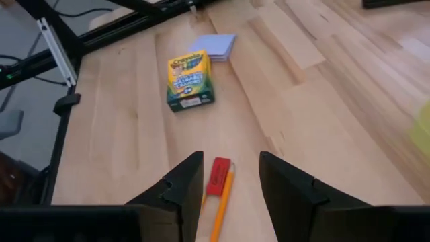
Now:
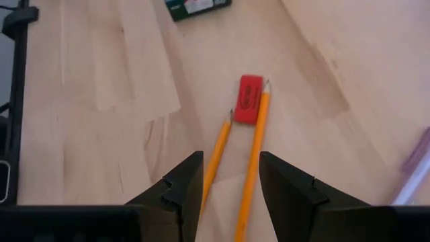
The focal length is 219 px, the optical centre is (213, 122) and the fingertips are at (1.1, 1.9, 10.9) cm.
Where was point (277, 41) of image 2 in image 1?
[243, 132]
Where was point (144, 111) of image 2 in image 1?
[144, 178]
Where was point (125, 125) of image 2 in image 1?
[129, 190]
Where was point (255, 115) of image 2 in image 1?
[221, 190]
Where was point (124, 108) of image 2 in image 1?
[130, 177]
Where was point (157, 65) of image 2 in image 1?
[157, 143]
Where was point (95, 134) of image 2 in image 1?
[107, 196]
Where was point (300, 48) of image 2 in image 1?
[259, 139]
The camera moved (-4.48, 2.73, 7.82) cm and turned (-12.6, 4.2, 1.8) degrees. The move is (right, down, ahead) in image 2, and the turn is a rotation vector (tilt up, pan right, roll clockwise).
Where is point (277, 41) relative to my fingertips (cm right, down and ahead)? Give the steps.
Same point in image 1: (243, 132)
Lens distortion: small
Without the rotation = (243, 132) rotated by (12.6, -4.2, -1.8) degrees = (227, 83)
Parallax in x = 227 - 277 = -50 px
Pixels from centre = 227 - 213 = 14 px
Depth = (focal length · move right - pixels from centre · move ahead) / parallax = (219 · (-4.48) - 14 · 7.82) / (-50) = (-981.12 - 109.48) / (-50) = -1090.6 / (-50) = 21.8 cm
Right of the camera = (x - centre x) · depth / focal length = (277 - 213) · 21.8 / 219 = 6.4 cm
Down from the camera = (y - centre y) · depth / focal length = (41 - 122) · 21.8 / 219 = -8.1 cm
From the fingertips = (right, down, depth) - fingertips = (6.4, -8.1, 21.8) - (1.1, 1.9, 10.9) = (5.3, -10.0, 10.9) cm
Between the fingers? no
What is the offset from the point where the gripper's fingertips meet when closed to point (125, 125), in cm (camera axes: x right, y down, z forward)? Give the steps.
Same point in image 1: (129, 190)
Lens distortion: small
Without the rotation = (129, 190) rotated by (12.6, -4.2, -1.8) degrees = (116, 144)
Parallax in y = 144 - 125 = 19 px
Pixels from centre = 144 - 122 = 22 px
Depth = (focal length · move down - pixels from centre · move ahead) / parallax = (219 · 2.73 - 22 · 7.82) / 19 = (597.87 - 172.04) / 19 = 425.83 / 19 = 22.4 cm
Right of the camera = (x - centre x) · depth / focal length = (125 - 213) · 22.4 / 219 = -9.0 cm
Down from the camera = (y - centre y) · depth / focal length = (125 - 122) · 22.4 / 219 = 0.3 cm
From the fingertips = (right, down, depth) - fingertips = (-9.0, 0.3, 22.4) - (1.1, 1.9, 10.9) = (-10.1, -1.6, 11.5) cm
Between the fingers? no
